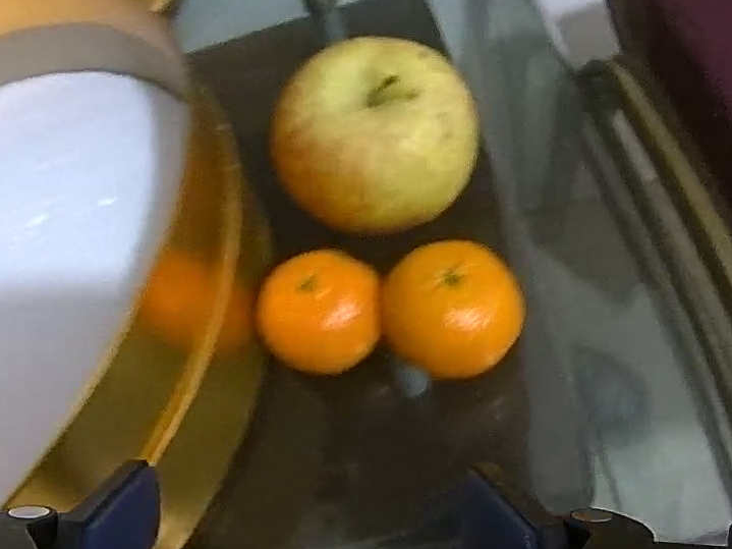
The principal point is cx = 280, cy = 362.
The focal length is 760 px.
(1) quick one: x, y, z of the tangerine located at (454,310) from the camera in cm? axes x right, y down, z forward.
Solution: 4.7, 0.2, 24.6
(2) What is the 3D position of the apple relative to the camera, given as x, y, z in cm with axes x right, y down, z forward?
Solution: 2.3, -6.1, 26.4
